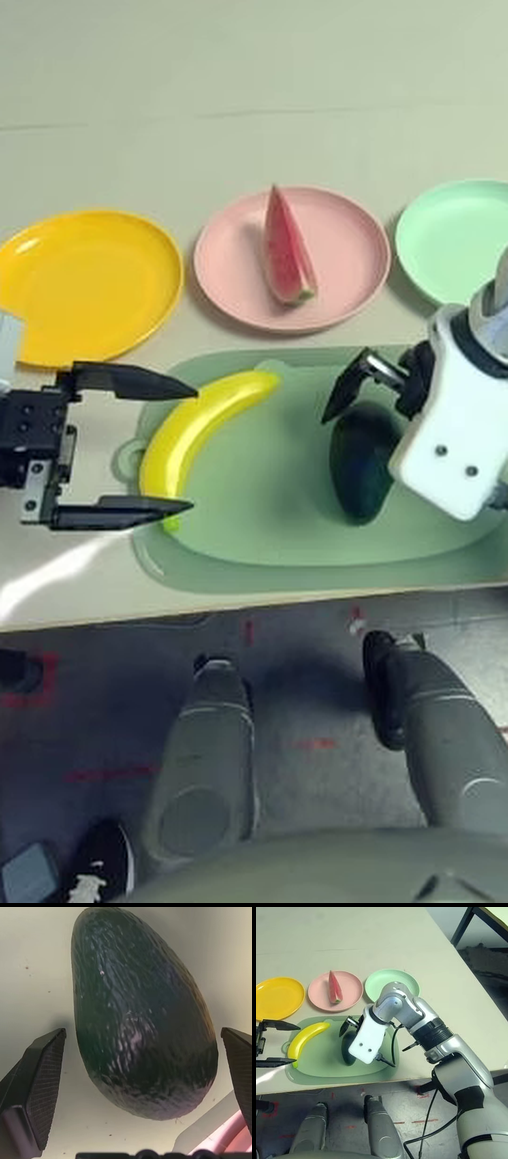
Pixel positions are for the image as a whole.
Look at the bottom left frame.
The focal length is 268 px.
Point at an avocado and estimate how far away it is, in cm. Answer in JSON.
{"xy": [139, 1011], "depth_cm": 9.6}
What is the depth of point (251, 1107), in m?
0.098
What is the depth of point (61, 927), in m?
0.127
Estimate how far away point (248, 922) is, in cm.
16.8
